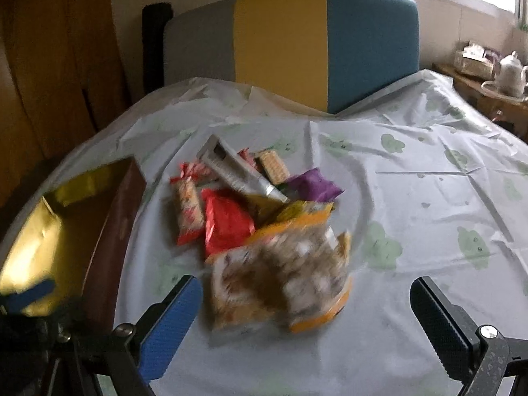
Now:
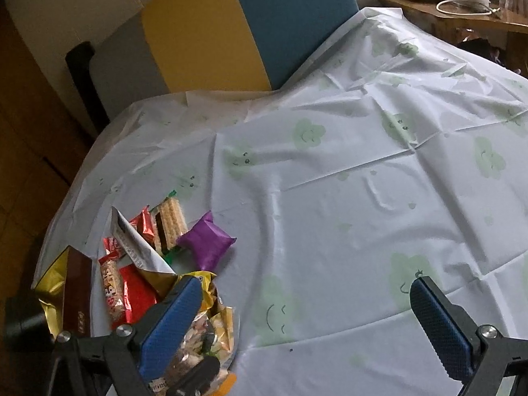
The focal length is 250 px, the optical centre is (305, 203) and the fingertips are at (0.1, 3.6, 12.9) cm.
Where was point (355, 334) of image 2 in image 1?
[441, 269]
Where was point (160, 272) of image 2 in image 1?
[269, 196]
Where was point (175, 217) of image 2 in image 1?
[278, 163]
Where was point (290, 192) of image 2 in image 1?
[383, 174]
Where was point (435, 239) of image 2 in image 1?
[482, 224]
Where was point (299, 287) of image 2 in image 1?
[398, 233]
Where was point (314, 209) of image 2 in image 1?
[403, 190]
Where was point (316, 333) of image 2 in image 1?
[413, 265]
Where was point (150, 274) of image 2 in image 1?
[254, 196]
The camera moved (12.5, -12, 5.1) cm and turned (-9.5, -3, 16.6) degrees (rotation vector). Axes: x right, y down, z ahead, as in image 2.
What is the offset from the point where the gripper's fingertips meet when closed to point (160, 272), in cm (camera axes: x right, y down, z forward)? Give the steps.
Match in image 1: (269, 196)
Lens distortion: too large to triangulate
Depth by eye ~ 23.1 cm
Right of the camera ~ -15.7 cm
Down from the camera ~ 7.5 cm
From the fingertips = (right, down, depth) - fingertips = (-15.7, 7.5, 23.1) - (0.1, 3.6, 12.9) = (-15.8, 3.9, 10.2) cm
Between the fingers? no
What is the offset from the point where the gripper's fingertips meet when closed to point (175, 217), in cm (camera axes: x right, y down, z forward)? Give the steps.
Match in image 1: (278, 163)
Lens distortion: too large to triangulate
Depth by eye ~ 28.7 cm
Right of the camera ~ -16.6 cm
Down from the camera ~ 1.8 cm
From the fingertips = (right, down, depth) - fingertips = (-16.6, 1.8, 28.7) - (0.1, 3.6, 12.9) = (-16.7, -1.8, 15.8) cm
Between the fingers? no
